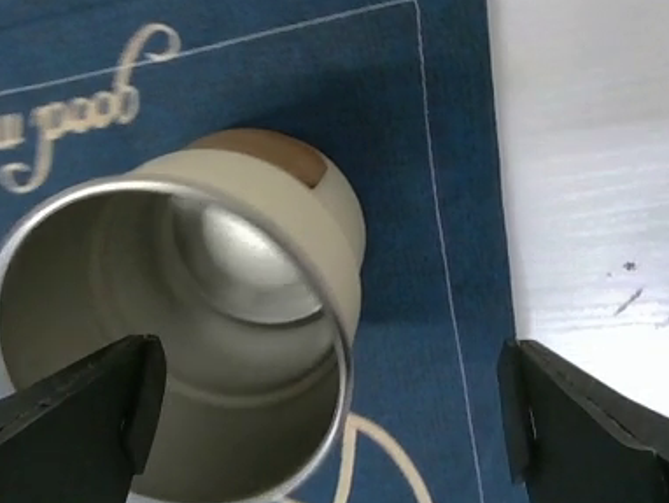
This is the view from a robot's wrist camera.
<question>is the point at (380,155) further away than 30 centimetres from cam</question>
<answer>no</answer>
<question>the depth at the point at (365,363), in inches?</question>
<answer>about 8.9 inches</answer>
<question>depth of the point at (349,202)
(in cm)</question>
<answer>about 19.8 centimetres</answer>
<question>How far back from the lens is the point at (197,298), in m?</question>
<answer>about 0.216 metres</answer>
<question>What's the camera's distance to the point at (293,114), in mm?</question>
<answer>about 199 millimetres</answer>
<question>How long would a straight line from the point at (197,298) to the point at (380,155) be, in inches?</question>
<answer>about 2.9 inches</answer>
